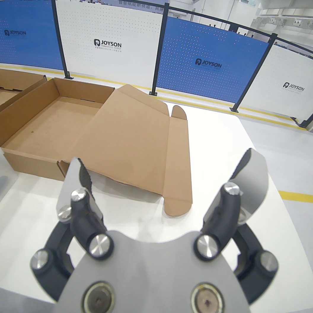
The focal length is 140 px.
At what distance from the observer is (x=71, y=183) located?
91 millimetres

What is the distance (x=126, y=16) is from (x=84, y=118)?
7.061 ft

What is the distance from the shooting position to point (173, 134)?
435 mm

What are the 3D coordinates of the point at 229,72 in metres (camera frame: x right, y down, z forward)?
(1.121, -1.282, 2.069)

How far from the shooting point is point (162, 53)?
199.8 cm

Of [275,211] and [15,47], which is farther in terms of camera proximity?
[15,47]

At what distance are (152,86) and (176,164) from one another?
7.792ft

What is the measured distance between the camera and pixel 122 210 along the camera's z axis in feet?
0.894

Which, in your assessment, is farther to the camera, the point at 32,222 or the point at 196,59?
the point at 196,59

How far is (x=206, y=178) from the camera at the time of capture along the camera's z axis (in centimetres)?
35.3

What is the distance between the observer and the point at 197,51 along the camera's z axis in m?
1.918

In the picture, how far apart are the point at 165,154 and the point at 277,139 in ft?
8.013

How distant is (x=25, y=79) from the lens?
43.8 cm

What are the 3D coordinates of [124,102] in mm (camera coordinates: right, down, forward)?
(-98, -164, 421)

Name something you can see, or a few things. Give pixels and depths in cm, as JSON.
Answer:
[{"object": "tabletop", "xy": [210, 142], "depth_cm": 44.6}]

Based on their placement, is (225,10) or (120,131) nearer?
(120,131)

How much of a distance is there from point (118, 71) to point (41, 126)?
7.593 feet

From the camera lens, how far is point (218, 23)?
1839mm
